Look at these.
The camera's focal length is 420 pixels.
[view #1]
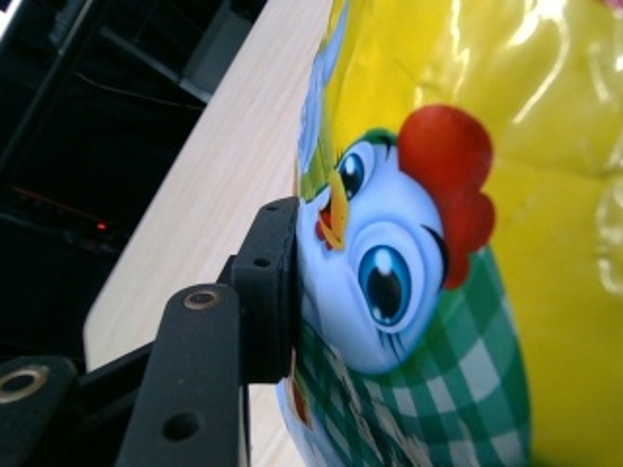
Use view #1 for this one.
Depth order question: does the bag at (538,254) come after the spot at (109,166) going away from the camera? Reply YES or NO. NO
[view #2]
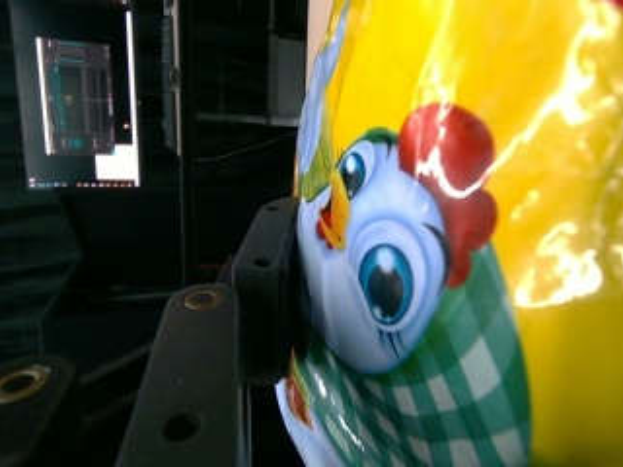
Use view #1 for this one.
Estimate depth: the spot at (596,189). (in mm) 45
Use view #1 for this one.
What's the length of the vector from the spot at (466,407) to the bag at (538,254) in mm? 25
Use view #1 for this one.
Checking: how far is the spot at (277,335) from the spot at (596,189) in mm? 63
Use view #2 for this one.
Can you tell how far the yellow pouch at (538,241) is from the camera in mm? 49
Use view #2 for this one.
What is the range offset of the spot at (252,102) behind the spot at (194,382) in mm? 1951
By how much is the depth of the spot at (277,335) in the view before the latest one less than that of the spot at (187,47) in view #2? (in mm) 1080
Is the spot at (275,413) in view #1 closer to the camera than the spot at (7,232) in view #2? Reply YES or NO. YES
